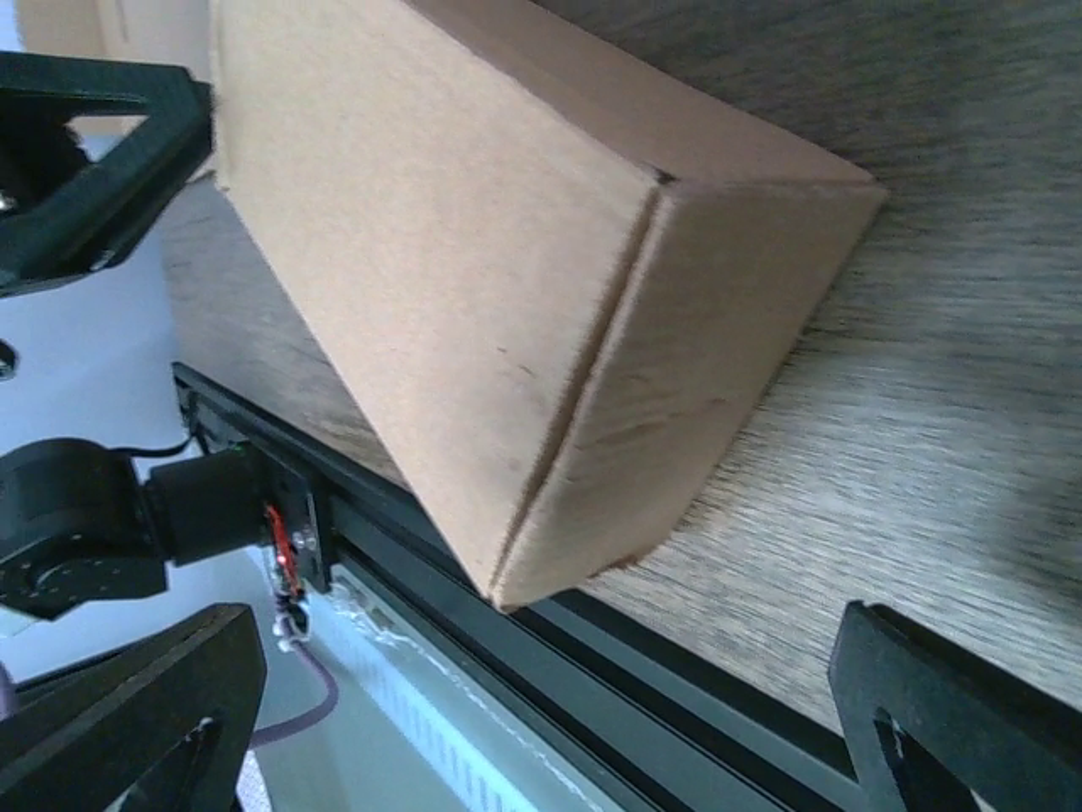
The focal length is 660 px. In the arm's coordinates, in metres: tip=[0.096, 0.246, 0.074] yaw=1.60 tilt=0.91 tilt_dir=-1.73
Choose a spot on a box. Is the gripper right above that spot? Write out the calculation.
Box: at (558, 263)
Going straight down, the gripper lands at: (799, 520)
Gap right in the picture: about -0.006 m
Gap up in the picture: about 0.053 m
Picture right, in the arm's axes = (cos(yaw), sin(yaw)) = (cos(1.60), sin(1.60)) = (-0.029, 1.000)
Picture up, in the arm's axes = (-sin(yaw), cos(yaw)) = (-1.000, -0.029)
Move = gap right * picture right + gap up * picture up = -0.006 * (-0.029, 1.000) + 0.053 * (-1.000, -0.029) = (-0.053, -0.008) m
Goal = tip + move = (0.096, 0.246) + (-0.053, -0.008) = (0.043, 0.238) m
Length of the move = sqrt((-0.053)^2 + (-0.008)^2) = 0.054 m
Lined up (within 0.02 m)? 0.054 >= 0.02, so no
